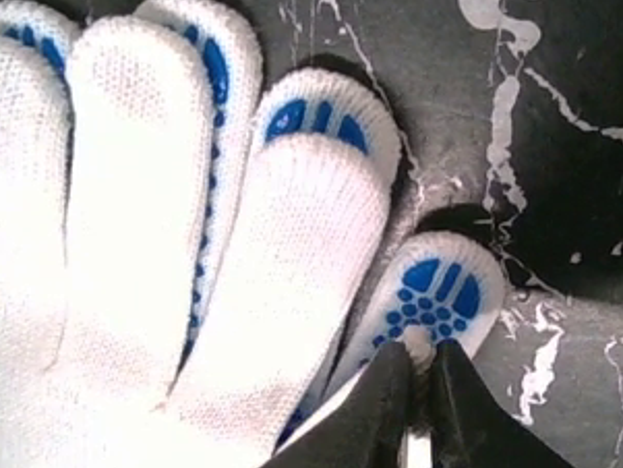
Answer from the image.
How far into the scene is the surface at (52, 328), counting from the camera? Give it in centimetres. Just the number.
19.2
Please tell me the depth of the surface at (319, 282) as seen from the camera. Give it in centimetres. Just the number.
16.4
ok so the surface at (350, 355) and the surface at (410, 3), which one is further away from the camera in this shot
surface at (350, 355)
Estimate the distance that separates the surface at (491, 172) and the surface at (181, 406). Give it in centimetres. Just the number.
8.7
